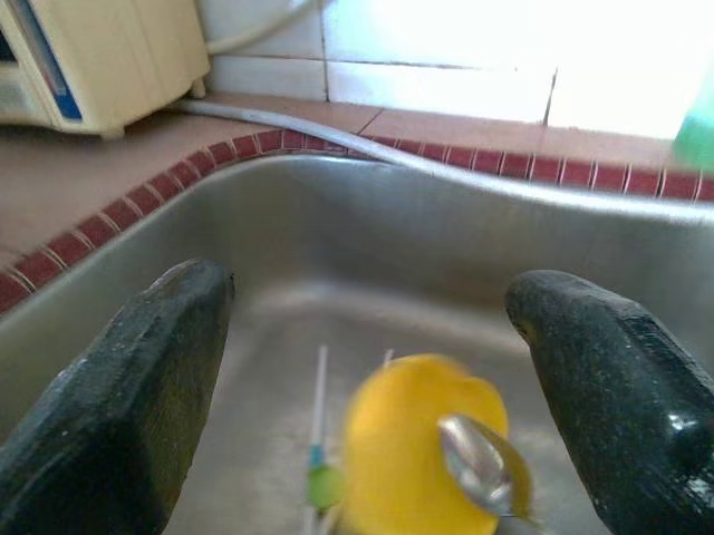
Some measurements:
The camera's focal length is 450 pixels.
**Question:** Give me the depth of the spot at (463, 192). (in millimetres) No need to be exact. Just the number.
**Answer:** 301

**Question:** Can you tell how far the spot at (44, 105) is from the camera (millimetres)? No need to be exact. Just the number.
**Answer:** 314

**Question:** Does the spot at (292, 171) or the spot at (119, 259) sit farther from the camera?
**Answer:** spot at (292, 171)

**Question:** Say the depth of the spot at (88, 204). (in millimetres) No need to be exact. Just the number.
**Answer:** 284

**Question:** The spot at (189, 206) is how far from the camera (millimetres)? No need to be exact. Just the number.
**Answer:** 319

